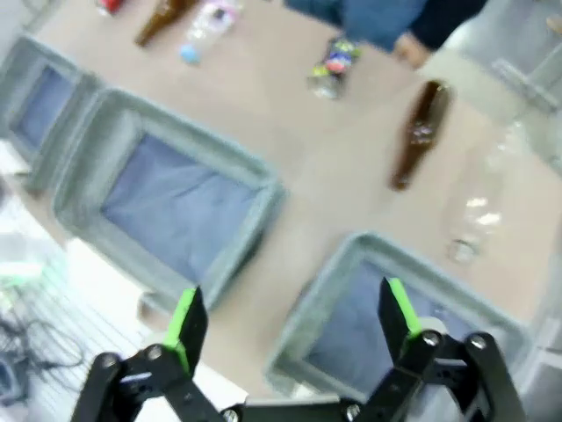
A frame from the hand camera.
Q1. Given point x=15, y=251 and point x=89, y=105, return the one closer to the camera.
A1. That's point x=89, y=105.

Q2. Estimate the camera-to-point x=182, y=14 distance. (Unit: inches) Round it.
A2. Estimated at 20 inches.

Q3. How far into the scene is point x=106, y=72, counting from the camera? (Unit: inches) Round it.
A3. It's roughly 20 inches from the lens.

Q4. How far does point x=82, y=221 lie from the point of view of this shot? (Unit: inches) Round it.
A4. 17 inches, roughly.

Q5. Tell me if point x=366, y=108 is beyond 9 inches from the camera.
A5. Yes

